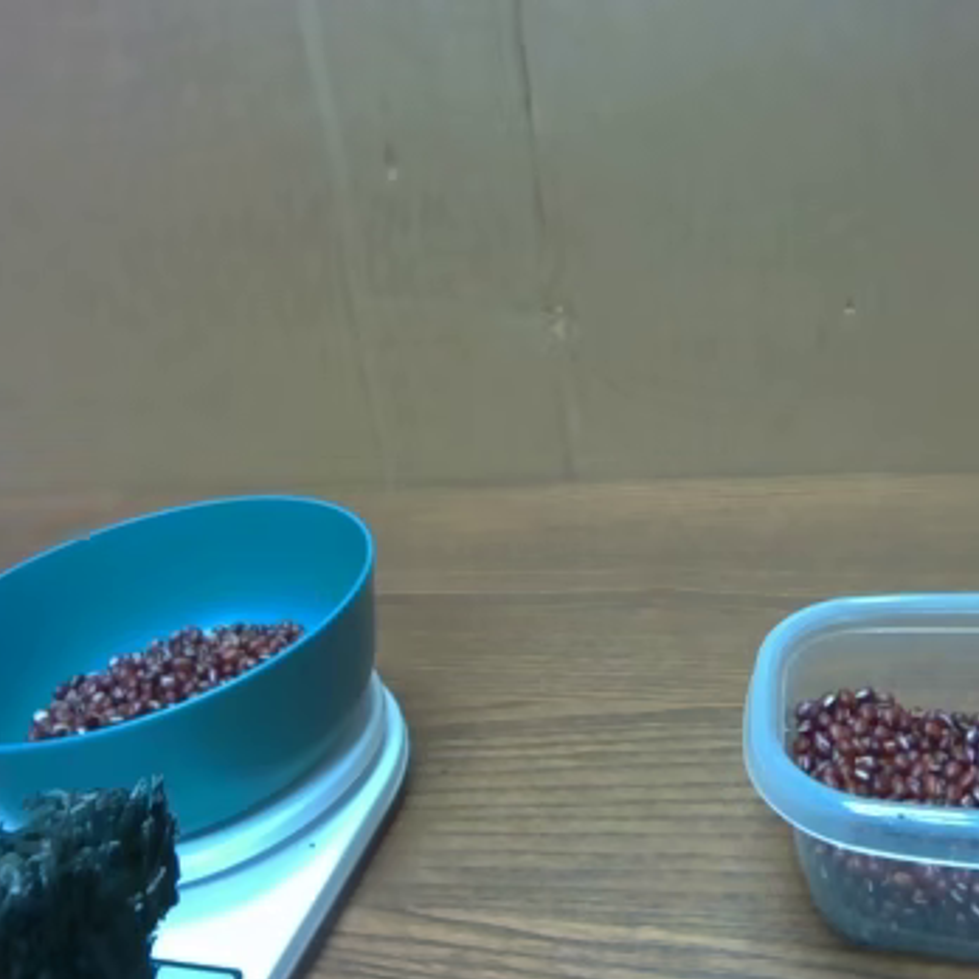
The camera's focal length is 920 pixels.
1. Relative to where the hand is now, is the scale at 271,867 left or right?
left
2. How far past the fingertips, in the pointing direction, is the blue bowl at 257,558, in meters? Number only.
0.290
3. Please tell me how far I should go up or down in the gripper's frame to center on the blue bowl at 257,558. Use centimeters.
down by 12.3
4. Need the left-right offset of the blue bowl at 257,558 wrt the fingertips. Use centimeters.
left by 16.7
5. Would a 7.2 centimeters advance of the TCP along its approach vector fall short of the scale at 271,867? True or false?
true
